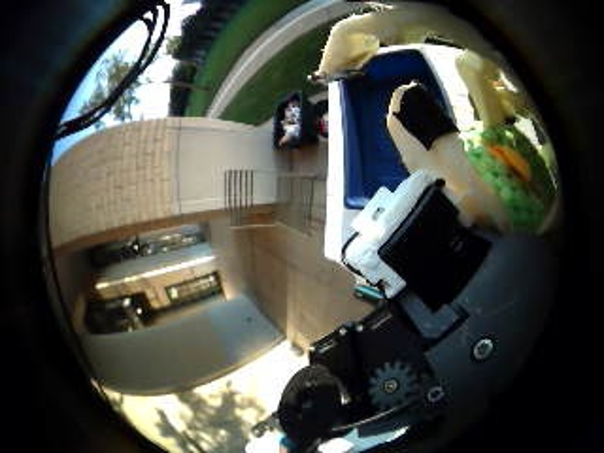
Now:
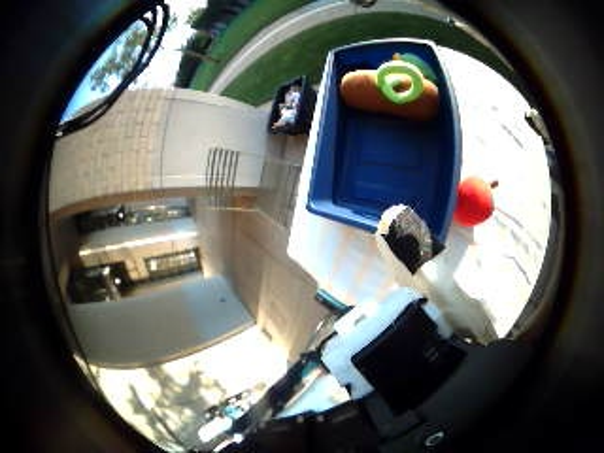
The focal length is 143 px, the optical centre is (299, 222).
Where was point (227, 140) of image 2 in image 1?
[239, 161]
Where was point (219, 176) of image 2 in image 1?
[237, 196]
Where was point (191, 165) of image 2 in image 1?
[208, 188]
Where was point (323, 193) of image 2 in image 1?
[355, 190]
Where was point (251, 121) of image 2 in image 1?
[258, 140]
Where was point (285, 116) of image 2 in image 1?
[289, 131]
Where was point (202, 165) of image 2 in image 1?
[219, 187]
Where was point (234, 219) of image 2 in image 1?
[252, 238]
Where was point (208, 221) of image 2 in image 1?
[225, 244]
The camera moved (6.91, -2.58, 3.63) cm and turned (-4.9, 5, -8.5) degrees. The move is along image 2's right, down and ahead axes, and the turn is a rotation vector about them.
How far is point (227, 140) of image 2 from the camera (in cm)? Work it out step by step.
Same point in image 1: (239, 161)
Lens distortion: too large to triangulate
Depth by eye ≈ 108.1 cm
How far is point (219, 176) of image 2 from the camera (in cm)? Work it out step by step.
Same point in image 1: (237, 196)
Lens distortion: too large to triangulate
Depth by eye ≈ 107.5 cm
